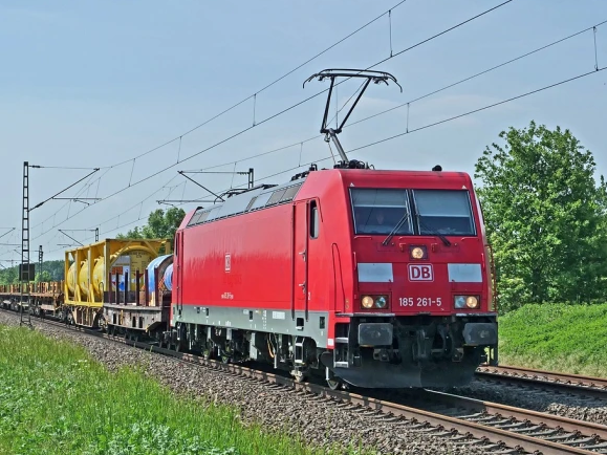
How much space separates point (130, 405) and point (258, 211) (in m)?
7.12

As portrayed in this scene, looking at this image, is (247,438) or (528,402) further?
(528,402)

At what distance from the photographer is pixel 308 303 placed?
15.3 m

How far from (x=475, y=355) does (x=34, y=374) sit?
7.58 meters

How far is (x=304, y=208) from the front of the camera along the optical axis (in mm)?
15539

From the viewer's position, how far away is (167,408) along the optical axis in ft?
37.0

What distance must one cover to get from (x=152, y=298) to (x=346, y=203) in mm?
15612

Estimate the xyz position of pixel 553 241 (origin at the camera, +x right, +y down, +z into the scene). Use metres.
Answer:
(11.28, 0.64, 42.03)

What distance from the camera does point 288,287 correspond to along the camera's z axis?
16235mm

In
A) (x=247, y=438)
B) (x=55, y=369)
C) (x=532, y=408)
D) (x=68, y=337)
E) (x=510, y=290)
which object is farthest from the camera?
(x=510, y=290)

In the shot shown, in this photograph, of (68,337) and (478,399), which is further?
(68,337)

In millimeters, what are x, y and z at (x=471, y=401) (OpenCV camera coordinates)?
(2445, 2530, 13586)

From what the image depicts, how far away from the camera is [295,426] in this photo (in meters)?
12.2

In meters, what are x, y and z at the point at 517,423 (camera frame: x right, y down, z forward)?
(2.79, 2.55, 12.12)

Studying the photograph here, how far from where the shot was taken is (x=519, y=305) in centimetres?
4303

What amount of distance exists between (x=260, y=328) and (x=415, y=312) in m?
4.30

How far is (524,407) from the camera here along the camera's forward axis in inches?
545

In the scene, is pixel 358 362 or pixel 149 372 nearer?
pixel 358 362

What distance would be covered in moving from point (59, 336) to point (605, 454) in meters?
27.1

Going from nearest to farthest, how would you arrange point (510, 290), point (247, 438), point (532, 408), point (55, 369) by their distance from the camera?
point (247, 438) < point (532, 408) < point (55, 369) < point (510, 290)

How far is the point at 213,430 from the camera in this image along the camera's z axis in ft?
31.9

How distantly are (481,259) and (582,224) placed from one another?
29510 millimetres

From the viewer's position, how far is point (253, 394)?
1571 cm
